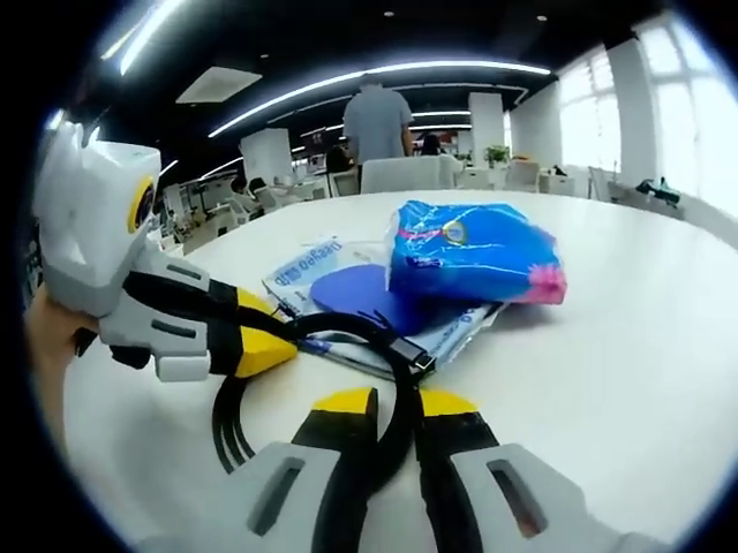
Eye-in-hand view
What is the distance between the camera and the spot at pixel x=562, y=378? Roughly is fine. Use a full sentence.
From the viewpoint of this photo, the spot at pixel x=562, y=378 is 0.1 m away.

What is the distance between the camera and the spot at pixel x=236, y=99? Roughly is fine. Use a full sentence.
From the viewpoint of this photo, the spot at pixel x=236, y=99 is 2.8 m away.

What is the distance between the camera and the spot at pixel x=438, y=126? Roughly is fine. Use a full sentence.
From the viewpoint of this photo, the spot at pixel x=438, y=126 is 4.9 m away.

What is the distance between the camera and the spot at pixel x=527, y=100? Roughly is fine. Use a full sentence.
From the viewpoint of this photo, the spot at pixel x=527, y=100 is 3.8 m away.

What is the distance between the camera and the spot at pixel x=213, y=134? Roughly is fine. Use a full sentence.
From the viewpoint of this photo, the spot at pixel x=213, y=134 is 3.6 m away.

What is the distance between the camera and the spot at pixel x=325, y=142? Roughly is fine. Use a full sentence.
From the viewpoint of this photo, the spot at pixel x=325, y=142 is 3.2 m away.

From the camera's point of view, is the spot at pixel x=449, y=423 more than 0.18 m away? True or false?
false

